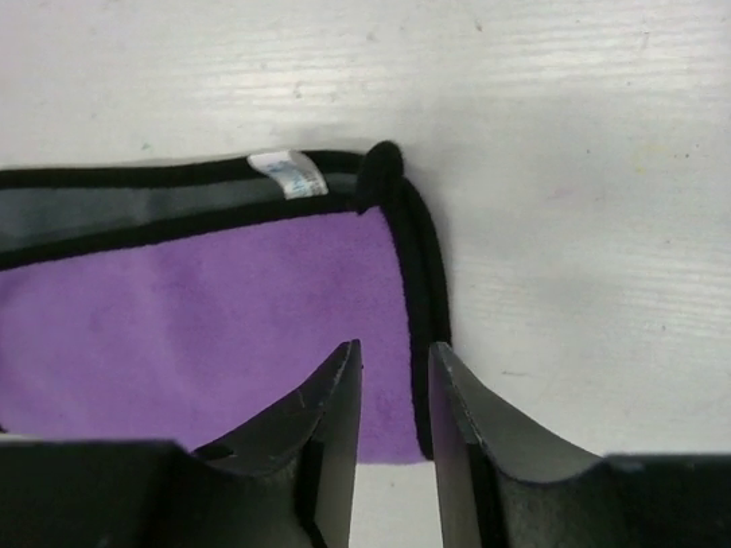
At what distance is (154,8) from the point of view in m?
0.25

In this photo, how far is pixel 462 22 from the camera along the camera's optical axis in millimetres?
207

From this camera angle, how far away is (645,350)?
0.22m

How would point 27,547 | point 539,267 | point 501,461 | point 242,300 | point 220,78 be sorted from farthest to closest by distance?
point 242,300 > point 220,78 > point 539,267 > point 501,461 > point 27,547

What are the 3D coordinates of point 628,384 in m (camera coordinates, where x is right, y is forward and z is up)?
(0.115, 0.224, -0.049)

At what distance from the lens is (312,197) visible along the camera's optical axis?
243mm

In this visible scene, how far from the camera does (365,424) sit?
27.3cm

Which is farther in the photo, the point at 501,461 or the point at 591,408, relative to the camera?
the point at 591,408

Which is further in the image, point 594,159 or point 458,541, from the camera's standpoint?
point 594,159

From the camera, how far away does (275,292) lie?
269 mm

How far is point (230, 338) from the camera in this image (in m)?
0.28

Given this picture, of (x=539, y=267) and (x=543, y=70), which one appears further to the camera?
(x=539, y=267)

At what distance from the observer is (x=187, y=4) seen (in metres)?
0.24

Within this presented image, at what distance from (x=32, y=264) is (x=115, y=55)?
13.2cm

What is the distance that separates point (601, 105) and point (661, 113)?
0.02m

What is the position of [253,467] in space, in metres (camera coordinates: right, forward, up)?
(-0.014, 0.067, -0.024)

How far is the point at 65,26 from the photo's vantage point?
266 mm

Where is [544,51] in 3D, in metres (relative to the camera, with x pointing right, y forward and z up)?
(0.069, 0.200, 0.085)

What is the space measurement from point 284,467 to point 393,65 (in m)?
0.19

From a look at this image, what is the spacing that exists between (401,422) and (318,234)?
0.10m

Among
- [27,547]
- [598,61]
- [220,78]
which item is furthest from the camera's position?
[220,78]

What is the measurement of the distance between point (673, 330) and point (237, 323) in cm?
20.7

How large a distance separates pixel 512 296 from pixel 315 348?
0.335ft
